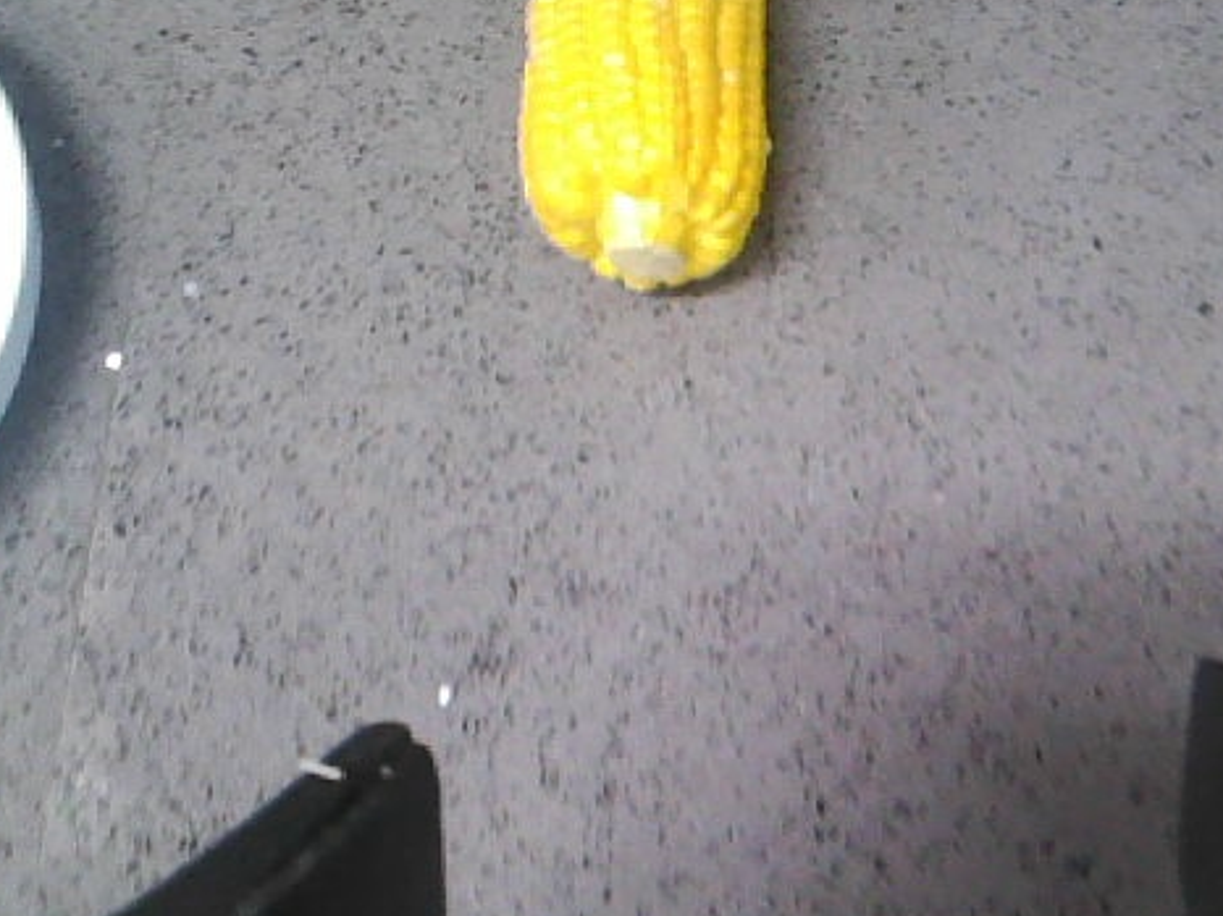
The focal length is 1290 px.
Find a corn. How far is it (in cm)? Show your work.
Location: (641, 143)
Edges: (526, 72), (762, 72)
Span in the image = 762 - 526 = 236 px
Actual span ≈ 4.8 cm
Distance from the camera = focal length * actual span / span in the image = 1290 * 4.8 / 236 = 26.2 cm
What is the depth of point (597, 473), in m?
0.275
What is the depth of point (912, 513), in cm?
27.1
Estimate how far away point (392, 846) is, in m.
0.103
